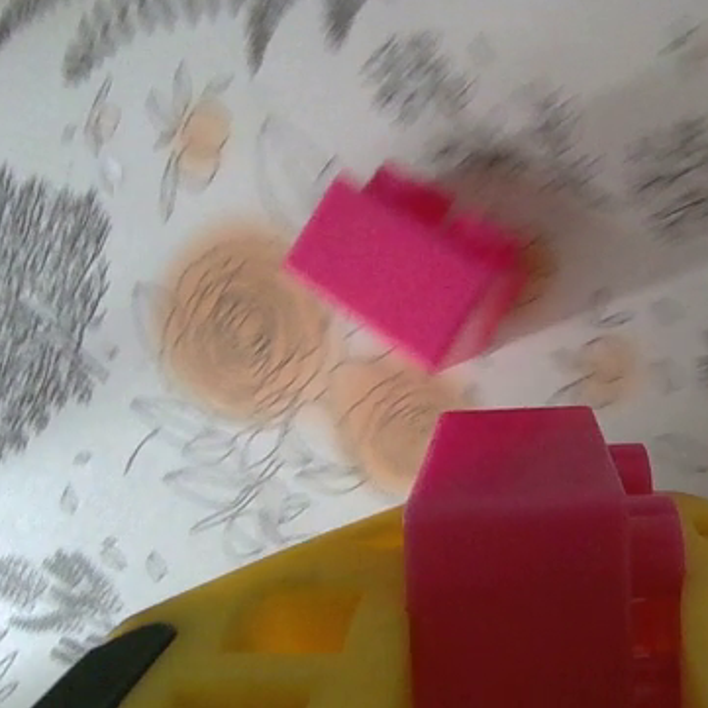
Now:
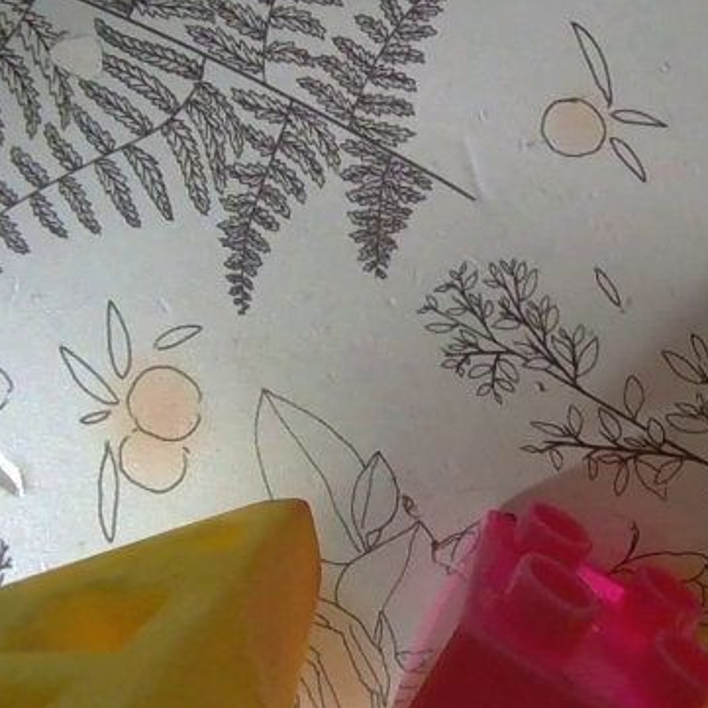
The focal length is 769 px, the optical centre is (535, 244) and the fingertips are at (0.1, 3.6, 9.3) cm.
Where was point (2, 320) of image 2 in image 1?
[117, 76]
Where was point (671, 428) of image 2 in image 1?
[519, 141]
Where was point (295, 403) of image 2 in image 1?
[285, 126]
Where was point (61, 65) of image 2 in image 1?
out of view
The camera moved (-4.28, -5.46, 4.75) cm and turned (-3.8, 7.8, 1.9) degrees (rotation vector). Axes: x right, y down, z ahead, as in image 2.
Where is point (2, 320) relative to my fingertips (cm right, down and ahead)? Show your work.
In image 1: (117, 76)
Lens distortion: small
Corrected for the turn = (117, 76) rotated by (3.8, -7.8, -1.9) degrees = (-47, 21)
Disparity in y = 21 - 320 = -299 px
Pixels from centre = 21 - 244 = -223 px
Depth = (focal length * move down - pixels from centre * move ahead) / disparity = (769 * (-5.46) - (-223) * 4.75) / (-299) = (-4198.74 - (-1059.25)) / (-299) = -3139.49 / (-299) = 10.5 cm
Right of the camera = (x - centre x) * depth / focal length = (2 - 535) * 10.5 / 769 = -7.3 cm
Down from the camera = (y - centre y) * depth / focal length = (320 - 244) * 10.5 / 769 = 1.0 cm
From the fingertips = (right, down, depth) - fingertips = (-7.3, 1.0, 10.5) - (0.1, 3.6, 9.3) = (-7.4, -2.6, 1.2) cm
Would the fingertips close on that exact spot? no
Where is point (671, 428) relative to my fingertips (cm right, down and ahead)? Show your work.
In image 1: (519, 141)
Lens distortion: small
Corrected for the turn = (519, 141) rotated by (3.8, -7.8, -1.9) degrees = (408, 89)
Disparity in y = 89 - 428 = -339 px
Pixels from centre = 89 - 244 = -155 px
Depth = (focal length * move down - pixels from centre * move ahead) / disparity = (769 * (-5.46) - (-155) * 4.75) / (-339) = (-4198.74 - (-736.25)) / (-339) = -3462.49 / (-339) = 10.2 cm
Right of the camera = (x - centre x) * depth / focal length = (671 - 535) * 10.2 / 769 = 1.8 cm
Down from the camera = (y - centre y) * depth / focal length = (428 - 244) * 10.2 / 769 = 2.4 cm
From the fingertips = (right, down, depth) - fingertips = (1.8, 2.4, 10.2) - (0.1, 3.6, 9.3) = (1.7, -1.2, 0.9) cm
Would the fingertips close on that exact spot? maybe
